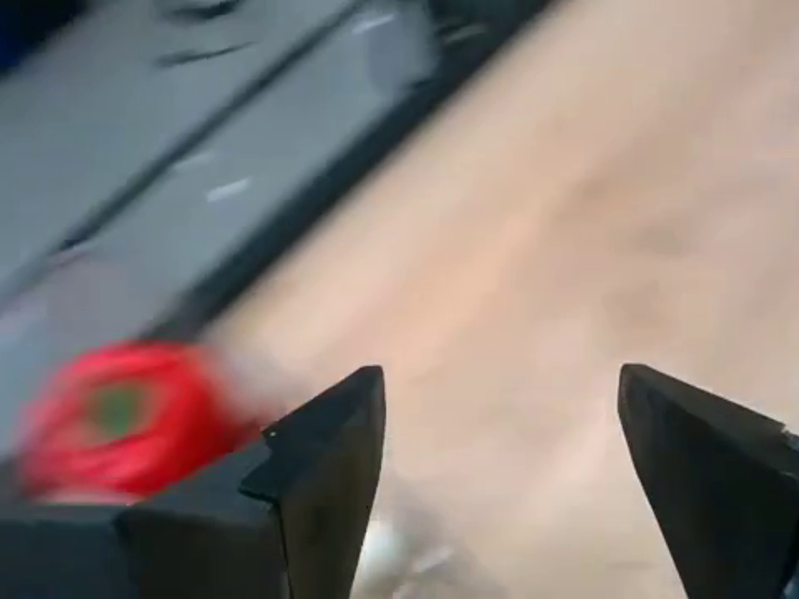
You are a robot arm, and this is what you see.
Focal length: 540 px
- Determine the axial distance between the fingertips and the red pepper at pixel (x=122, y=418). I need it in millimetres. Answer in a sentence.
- The forward distance from the fingertips along the approach axis to the red pepper at pixel (x=122, y=418) is 103 mm.
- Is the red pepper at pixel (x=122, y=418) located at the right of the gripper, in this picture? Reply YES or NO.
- NO.
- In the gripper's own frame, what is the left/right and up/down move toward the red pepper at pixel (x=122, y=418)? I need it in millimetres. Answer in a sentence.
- To center the red pepper at pixel (x=122, y=418) on the tool axis, the gripper moves 152 mm to the left and 69 mm down.
